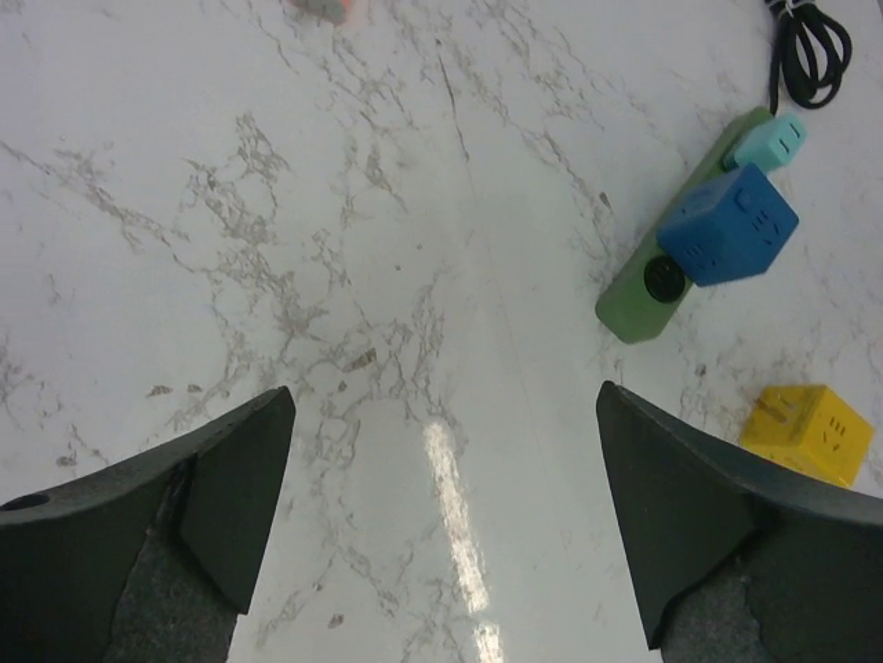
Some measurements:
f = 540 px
Image-frame direction for moving the green power strip into line with the gripper: left or right?
[A] right
[B] left
Answer: [B]
Would the blue plug cube at x=727, y=228 need to be nudged right or left to be horizontally centred in the image?
[A] left
[B] right
Answer: [A]
